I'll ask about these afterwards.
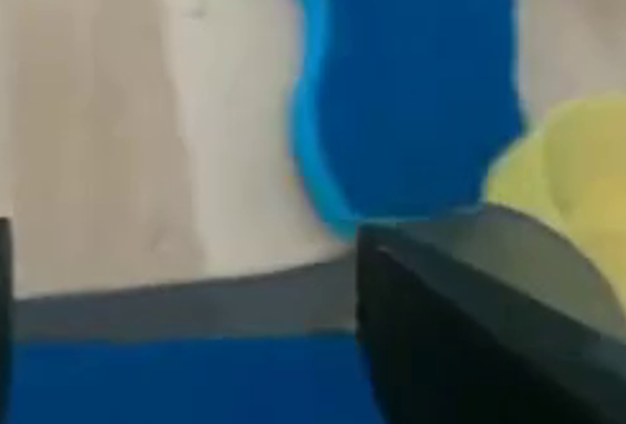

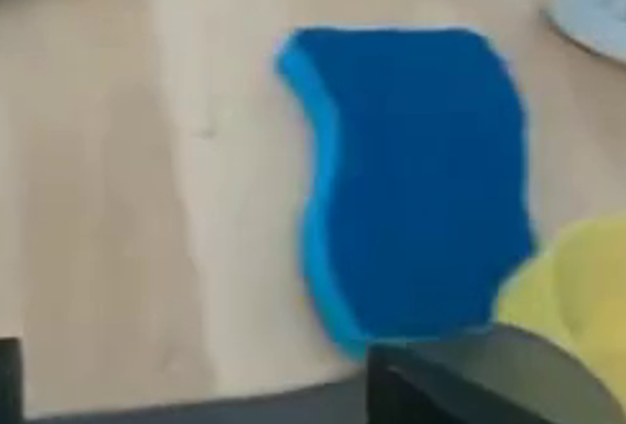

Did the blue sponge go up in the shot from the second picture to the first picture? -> yes
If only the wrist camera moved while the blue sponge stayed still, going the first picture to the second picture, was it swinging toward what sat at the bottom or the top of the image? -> the top
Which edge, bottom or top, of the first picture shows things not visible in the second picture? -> bottom
